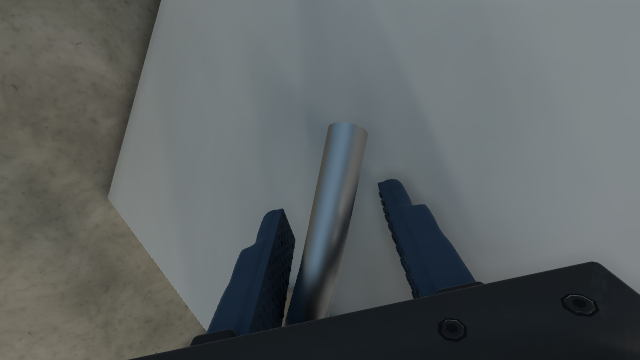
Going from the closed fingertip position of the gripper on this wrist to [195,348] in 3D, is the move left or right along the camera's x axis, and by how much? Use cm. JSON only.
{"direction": "left", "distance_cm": 3.5}

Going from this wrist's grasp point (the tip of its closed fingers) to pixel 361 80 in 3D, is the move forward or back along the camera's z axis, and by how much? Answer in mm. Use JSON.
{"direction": "forward", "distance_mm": 50}

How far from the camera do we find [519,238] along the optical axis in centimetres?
11.7

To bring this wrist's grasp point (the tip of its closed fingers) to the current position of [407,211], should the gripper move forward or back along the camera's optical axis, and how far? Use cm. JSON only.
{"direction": "back", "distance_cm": 3.9}

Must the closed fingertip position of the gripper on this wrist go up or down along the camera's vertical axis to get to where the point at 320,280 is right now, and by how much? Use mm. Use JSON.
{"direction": "down", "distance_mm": 18}

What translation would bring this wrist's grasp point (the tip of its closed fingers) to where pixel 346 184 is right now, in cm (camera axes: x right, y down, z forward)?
(0.2, -1.4, -3.9)

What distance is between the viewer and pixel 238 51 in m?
0.375

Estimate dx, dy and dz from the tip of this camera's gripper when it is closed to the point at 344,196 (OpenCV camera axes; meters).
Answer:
(0.002, -0.010, -0.040)

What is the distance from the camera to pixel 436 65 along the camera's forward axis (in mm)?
161

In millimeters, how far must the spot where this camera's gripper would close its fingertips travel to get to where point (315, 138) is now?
88

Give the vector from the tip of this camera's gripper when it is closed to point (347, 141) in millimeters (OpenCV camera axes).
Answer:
(3, -31, -36)

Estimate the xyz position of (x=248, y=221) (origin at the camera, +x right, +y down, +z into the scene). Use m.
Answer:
(-0.064, 0.037, 0.272)

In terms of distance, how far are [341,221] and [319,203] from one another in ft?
0.034

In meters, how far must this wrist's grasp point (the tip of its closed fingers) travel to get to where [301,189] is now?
0.076

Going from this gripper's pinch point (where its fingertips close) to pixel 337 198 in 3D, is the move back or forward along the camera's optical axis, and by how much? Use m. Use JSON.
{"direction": "back", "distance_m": 0.041}

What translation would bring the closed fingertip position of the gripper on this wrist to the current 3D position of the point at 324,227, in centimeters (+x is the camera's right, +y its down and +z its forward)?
(-0.6, 0.1, -4.4)

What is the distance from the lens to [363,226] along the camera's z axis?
0.175m

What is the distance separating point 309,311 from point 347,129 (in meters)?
0.067

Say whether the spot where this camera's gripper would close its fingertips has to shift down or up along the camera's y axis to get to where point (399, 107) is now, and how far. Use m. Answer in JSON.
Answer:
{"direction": "up", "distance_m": 0.058}
